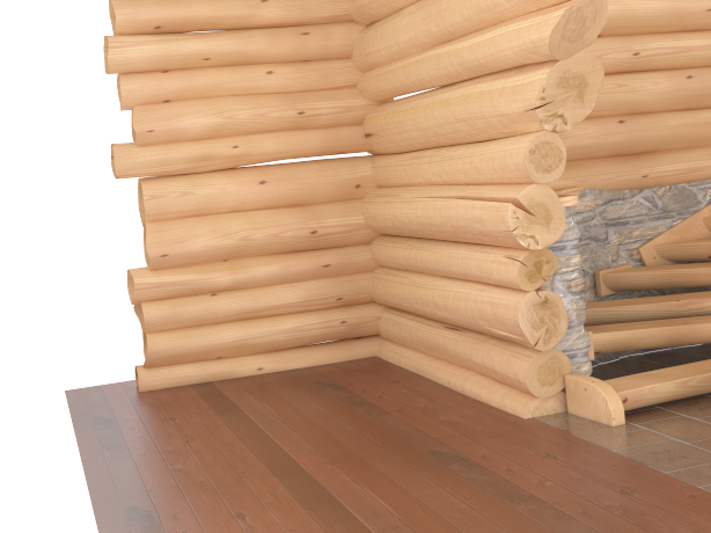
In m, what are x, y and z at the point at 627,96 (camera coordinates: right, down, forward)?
(2.29, -1.44, 8.72)

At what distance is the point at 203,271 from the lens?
960 centimetres

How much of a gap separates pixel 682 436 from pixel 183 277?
189 inches

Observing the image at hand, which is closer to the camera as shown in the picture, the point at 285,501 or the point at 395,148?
the point at 285,501

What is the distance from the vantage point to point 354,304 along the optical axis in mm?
10173

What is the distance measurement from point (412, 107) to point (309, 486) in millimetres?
3745

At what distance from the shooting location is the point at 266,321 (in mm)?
9863

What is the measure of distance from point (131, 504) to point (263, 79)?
4.73 m

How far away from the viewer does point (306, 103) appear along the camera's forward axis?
9.75 m

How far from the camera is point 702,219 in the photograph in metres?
9.15

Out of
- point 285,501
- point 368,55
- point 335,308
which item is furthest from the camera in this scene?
point 335,308

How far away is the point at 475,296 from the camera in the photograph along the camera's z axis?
789cm

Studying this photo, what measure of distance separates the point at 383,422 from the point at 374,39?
11.8ft

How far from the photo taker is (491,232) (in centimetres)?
744

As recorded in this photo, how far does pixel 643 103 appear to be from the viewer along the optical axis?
8796mm

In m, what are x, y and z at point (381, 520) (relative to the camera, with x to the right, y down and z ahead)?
(0.13, 1.34, 5.52)

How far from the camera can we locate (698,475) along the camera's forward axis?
5784 mm

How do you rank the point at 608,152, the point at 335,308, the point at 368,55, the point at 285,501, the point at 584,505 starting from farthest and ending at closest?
the point at 335,308, the point at 368,55, the point at 608,152, the point at 285,501, the point at 584,505

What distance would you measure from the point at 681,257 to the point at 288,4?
4234 millimetres

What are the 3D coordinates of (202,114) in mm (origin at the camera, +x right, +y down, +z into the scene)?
(-1428, -1417, 9444)

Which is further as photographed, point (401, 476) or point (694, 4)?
point (694, 4)

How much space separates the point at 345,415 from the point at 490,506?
2.44 meters

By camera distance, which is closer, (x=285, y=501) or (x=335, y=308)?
(x=285, y=501)
